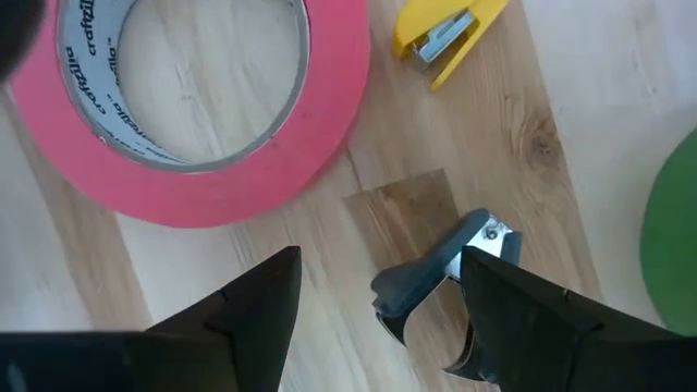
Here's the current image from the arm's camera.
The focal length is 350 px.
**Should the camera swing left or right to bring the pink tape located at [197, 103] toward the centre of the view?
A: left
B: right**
A: left

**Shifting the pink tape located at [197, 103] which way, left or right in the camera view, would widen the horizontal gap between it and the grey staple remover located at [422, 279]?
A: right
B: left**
B: left

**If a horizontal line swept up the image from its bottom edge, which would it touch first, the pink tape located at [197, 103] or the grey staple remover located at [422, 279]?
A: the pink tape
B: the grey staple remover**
B: the grey staple remover

